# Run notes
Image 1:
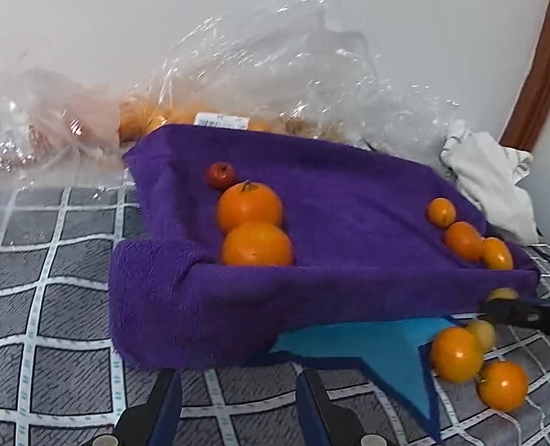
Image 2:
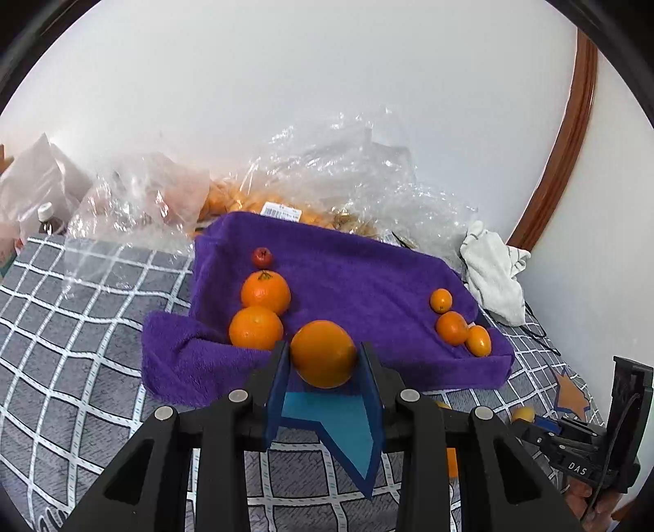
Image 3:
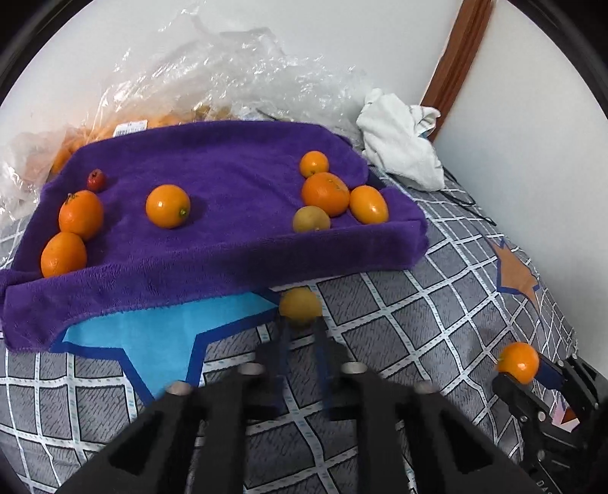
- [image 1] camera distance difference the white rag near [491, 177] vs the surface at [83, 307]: 268 mm.
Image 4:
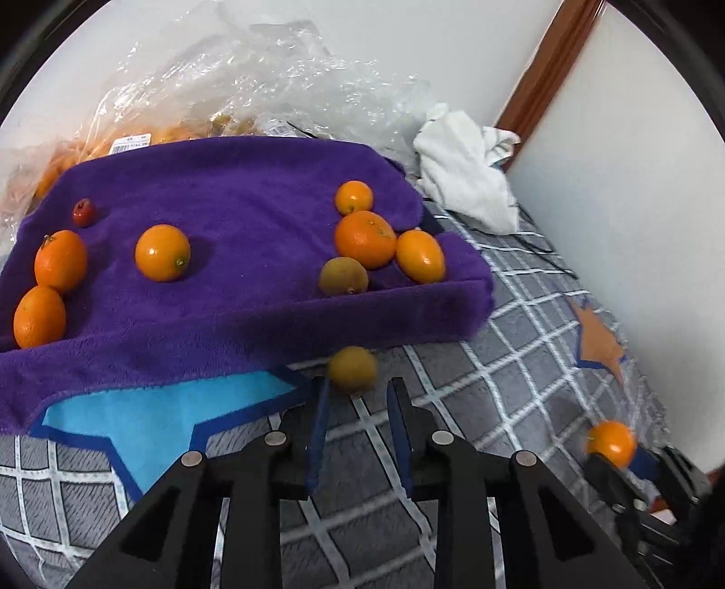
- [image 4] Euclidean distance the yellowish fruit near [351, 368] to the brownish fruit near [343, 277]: 52 mm.
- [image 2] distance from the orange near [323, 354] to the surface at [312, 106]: 393 mm.
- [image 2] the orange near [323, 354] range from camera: 112 mm.
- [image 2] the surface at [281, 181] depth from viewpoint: 371 mm.
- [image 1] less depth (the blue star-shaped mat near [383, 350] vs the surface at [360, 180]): The blue star-shaped mat near [383, 350].
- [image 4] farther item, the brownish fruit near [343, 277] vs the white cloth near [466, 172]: The white cloth.
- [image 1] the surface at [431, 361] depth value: 181 mm.
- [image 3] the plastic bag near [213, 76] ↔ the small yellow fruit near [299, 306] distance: 361 mm.
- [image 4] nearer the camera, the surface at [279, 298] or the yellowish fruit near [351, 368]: The yellowish fruit near [351, 368].
